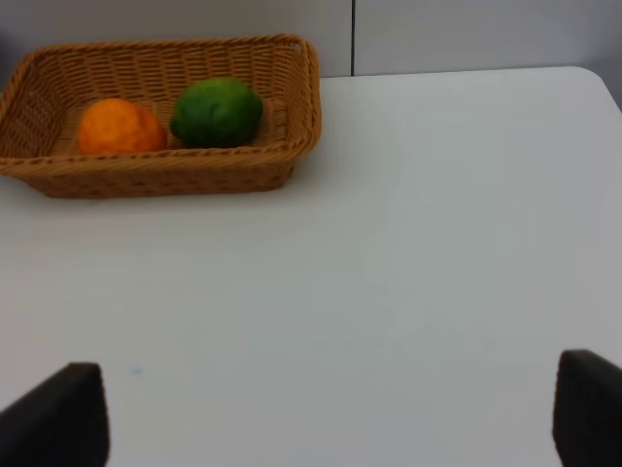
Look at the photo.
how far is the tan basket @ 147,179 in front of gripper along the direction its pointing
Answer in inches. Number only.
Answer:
15.9
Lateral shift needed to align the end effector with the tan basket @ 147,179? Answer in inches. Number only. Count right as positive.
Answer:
-5.3
